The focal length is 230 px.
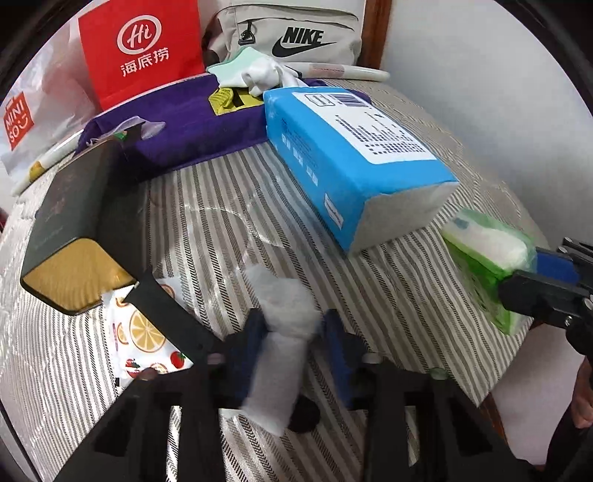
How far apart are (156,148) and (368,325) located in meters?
0.220

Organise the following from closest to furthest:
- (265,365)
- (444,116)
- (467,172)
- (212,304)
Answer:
(265,365)
(212,304)
(467,172)
(444,116)

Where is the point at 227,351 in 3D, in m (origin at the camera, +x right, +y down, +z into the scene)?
(-0.026, 0.037, 0.083)

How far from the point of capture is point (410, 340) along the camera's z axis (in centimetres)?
12.5

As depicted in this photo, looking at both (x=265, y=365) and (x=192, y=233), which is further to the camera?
(x=192, y=233)

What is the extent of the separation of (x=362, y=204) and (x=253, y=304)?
0.270 feet

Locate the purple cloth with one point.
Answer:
(192, 122)

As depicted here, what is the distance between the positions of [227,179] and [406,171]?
0.142 meters

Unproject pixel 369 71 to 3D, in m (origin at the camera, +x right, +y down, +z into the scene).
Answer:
(0.178, -0.431, 0.372)

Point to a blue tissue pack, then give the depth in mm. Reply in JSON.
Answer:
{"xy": [353, 156], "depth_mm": 112}

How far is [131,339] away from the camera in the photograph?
0.109 meters

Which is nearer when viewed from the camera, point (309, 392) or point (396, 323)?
point (309, 392)

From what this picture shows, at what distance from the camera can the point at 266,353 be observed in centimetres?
10.7

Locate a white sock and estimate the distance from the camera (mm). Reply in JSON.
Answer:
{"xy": [282, 355], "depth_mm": 108}

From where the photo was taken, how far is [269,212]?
0.166m

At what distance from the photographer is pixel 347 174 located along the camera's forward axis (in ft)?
0.348

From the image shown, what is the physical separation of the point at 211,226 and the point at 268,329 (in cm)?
8.6

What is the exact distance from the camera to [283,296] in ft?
0.412

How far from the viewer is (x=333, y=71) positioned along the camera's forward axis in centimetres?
34.8

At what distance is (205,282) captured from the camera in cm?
13.6
